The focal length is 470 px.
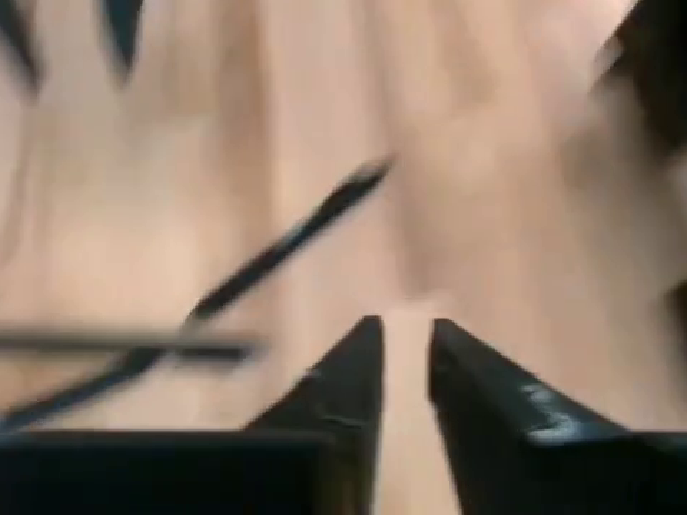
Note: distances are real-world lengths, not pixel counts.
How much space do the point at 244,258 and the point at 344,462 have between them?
215mm

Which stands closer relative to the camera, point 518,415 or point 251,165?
point 518,415

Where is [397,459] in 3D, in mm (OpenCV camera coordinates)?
(27, 102, 231)

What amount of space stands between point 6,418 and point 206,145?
0.554ft

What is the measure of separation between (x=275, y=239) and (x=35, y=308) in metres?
0.121

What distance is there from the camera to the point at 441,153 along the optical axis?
0.311m

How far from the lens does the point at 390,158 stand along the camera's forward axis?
0.302 meters

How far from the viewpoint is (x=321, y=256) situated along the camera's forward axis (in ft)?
0.872

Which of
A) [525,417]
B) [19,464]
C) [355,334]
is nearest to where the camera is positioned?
[19,464]

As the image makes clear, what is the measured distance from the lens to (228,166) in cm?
27.8

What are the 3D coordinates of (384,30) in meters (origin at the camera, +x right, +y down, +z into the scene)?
(0.031, -0.170, 0.346)

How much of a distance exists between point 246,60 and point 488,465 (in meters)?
0.305

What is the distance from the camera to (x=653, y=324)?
0.954 ft

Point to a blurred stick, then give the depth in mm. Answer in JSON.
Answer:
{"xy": [288, 258], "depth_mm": 261}

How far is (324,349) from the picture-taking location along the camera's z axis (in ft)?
0.806

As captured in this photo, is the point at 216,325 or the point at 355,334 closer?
the point at 355,334

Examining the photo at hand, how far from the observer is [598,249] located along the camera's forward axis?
30.5 cm

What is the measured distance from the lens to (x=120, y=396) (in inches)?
8.64
